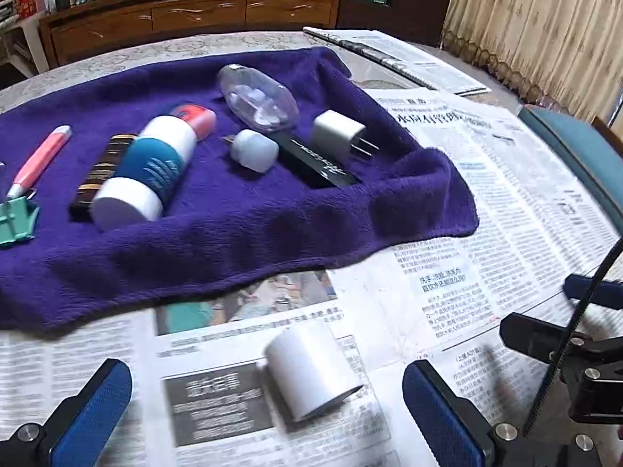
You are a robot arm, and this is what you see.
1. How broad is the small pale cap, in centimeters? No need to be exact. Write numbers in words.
three centimetres
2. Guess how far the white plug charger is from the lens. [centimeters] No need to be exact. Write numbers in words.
twenty centimetres
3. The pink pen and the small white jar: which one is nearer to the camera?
the small white jar
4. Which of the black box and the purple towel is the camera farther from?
the black box
